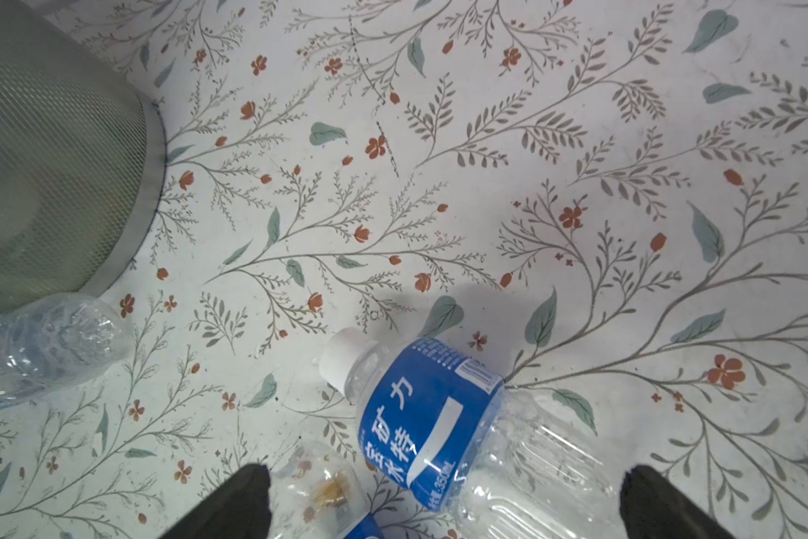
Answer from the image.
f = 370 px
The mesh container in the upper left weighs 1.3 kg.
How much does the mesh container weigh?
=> 1.3 kg
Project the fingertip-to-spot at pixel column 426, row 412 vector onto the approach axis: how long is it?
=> about 5.4 cm
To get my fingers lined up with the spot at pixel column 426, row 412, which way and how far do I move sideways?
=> left by 1.0 cm
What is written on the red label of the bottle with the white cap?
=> The label is blue rather than red, and it has white Chinese characters on it.
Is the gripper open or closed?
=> The gripper is open, with its two dark fingertips far apart at the bottom of the view.
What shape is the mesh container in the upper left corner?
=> Round, like a cylinder
